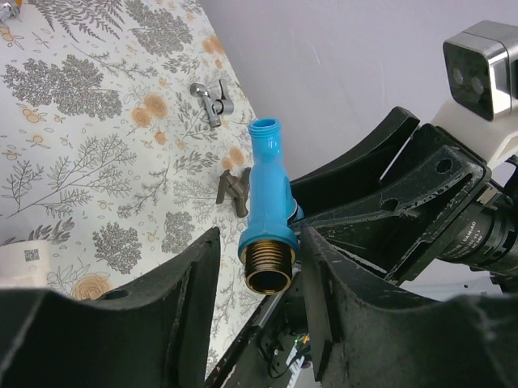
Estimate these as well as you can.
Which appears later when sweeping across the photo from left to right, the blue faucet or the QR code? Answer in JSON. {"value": "the blue faucet"}
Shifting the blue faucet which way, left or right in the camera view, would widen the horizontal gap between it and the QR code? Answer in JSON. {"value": "right"}
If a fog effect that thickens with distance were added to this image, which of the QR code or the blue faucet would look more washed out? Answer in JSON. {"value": "the QR code"}
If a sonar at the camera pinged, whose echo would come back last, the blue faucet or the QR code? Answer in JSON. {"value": "the QR code"}
